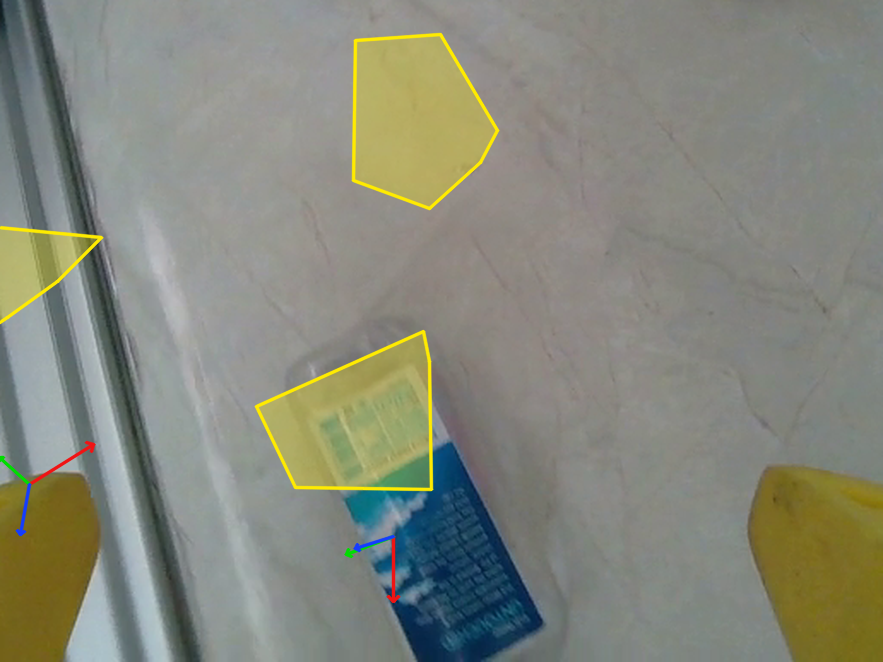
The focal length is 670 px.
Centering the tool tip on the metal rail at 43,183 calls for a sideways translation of 170 millimeters to the left.
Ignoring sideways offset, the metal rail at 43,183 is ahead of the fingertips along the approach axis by 218 millimeters.
